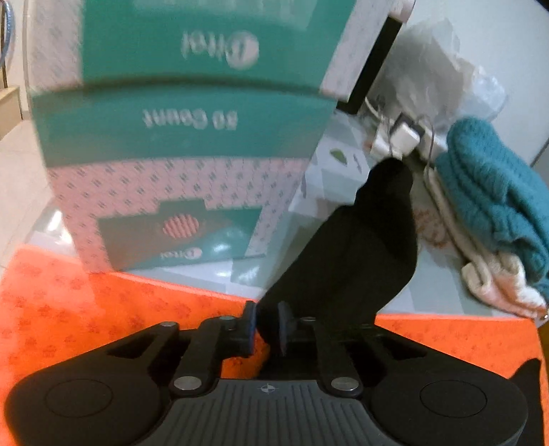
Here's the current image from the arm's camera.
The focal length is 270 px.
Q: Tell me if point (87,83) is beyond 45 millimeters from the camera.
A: Yes.
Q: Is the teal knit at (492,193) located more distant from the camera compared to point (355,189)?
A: No.
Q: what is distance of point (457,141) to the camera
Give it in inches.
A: 12.9 inches.
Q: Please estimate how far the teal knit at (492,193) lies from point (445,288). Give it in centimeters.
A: 13.7 centimeters.
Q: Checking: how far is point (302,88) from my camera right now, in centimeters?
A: 12.5 centimeters.
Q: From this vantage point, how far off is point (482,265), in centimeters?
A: 29.0 centimeters.
